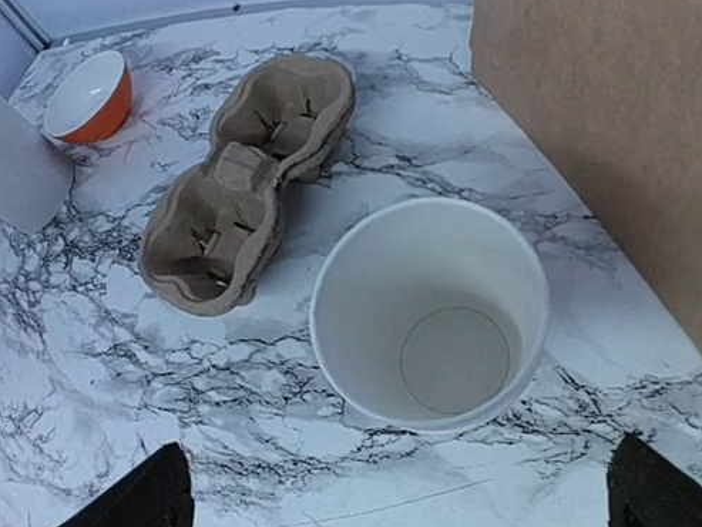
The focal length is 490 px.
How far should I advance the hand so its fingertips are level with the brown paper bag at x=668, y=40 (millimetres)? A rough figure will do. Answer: 125 mm
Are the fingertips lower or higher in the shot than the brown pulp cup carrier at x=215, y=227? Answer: lower
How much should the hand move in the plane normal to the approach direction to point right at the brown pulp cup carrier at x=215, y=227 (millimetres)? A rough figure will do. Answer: 141 mm left; 73 mm down
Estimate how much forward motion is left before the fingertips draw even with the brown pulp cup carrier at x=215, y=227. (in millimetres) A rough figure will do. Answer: 272 mm
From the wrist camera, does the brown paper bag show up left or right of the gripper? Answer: right
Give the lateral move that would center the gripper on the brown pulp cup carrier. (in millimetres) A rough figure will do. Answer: 141 mm left
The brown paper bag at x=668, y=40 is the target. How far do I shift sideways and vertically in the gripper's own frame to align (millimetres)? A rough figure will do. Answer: 112 mm right; 82 mm up
